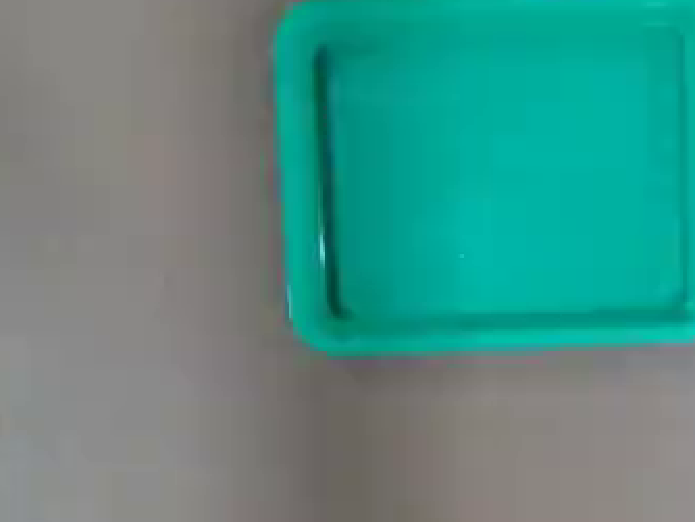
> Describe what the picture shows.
An empty teal-green tray with rounded corners sits on a plain greyish-brown surface, with its right side reaching the edge of the photo.
> Is it more than 30 cm from the camera to the spot at pixel (290, 348)? (yes/no)
yes
> Report the depth value at the spot at pixel (227, 506). In centimeters, please. A rough figure will do.
The depth is 66 cm.
> Depth reading at the spot at pixel (217, 71)? In centimeters, please. A rough figure will do.
Approximately 66 cm.
> How far off is the green tray located at (502, 165) from whoever took this picture? In centimeters, please. A rough figure will do.
62 cm.
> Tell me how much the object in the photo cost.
I can't tell its price from the photo.
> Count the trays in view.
There is one tray in view.
